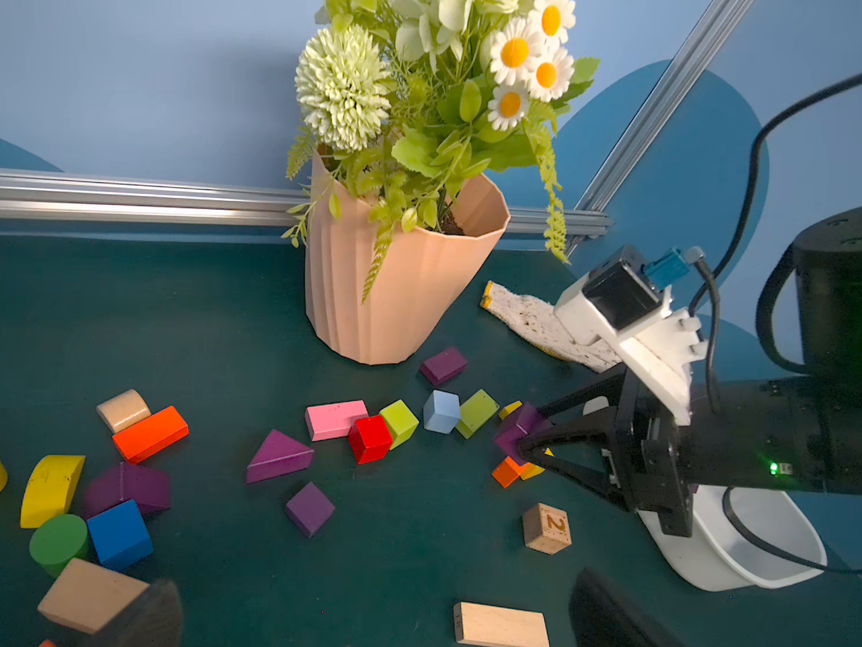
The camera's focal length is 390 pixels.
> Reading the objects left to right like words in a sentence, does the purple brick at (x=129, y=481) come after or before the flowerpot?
before
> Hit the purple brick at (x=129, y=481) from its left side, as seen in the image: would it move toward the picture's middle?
yes
